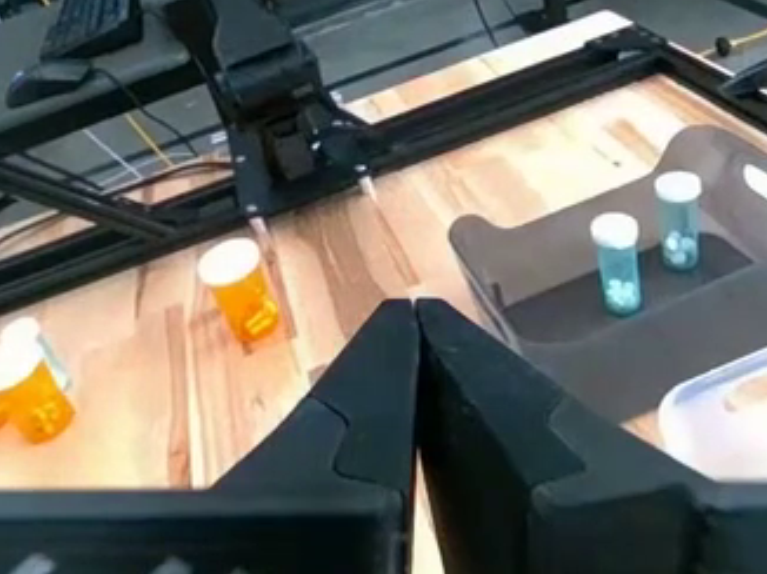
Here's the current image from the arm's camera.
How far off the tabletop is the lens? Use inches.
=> It's 14.3 inches up.
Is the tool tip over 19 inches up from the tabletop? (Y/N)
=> N
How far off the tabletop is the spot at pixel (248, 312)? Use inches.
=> It's 1.0 inches up.
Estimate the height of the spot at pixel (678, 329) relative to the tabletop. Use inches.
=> Its height is 2.5 inches.
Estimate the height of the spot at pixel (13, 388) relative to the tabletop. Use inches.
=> Its height is 2.2 inches.
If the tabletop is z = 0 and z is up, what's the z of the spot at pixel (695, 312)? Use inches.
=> It's 2.7 inches up.
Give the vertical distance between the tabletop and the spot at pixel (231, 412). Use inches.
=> Its height is 0.0 inches.
